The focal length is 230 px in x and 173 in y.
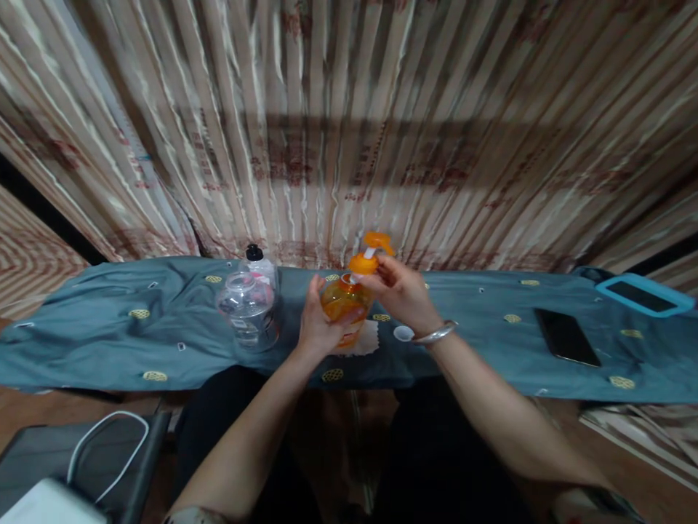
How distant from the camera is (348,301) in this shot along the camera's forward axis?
36.5 cm

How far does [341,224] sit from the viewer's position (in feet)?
3.423

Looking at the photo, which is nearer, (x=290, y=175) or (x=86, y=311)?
(x=86, y=311)

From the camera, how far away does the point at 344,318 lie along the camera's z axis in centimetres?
33.0

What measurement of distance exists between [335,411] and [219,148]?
1211mm

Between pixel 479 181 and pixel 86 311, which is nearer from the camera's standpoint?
pixel 86 311

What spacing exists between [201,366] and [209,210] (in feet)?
2.809

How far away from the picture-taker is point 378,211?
1.071 meters

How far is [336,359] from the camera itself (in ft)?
1.439

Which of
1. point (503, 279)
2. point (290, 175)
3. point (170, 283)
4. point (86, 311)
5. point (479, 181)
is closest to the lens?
point (86, 311)

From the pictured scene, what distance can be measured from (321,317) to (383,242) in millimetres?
159

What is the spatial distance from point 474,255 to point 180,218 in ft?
4.569

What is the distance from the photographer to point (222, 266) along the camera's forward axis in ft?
1.979

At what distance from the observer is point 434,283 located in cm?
69.2

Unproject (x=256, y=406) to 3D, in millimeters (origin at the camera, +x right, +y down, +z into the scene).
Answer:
(-105, 219, 245)

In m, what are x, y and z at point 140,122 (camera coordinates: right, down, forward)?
(-0.647, -0.576, 0.652)

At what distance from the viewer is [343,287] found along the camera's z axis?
342mm

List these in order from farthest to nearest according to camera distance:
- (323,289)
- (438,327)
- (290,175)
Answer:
1. (290,175)
2. (323,289)
3. (438,327)

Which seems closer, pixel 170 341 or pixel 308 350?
pixel 308 350

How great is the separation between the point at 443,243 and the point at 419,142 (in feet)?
1.817

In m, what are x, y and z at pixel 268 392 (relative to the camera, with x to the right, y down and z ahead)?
(-0.095, 0.203, 0.256)

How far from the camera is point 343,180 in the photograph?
0.907 m

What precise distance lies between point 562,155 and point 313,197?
894 mm
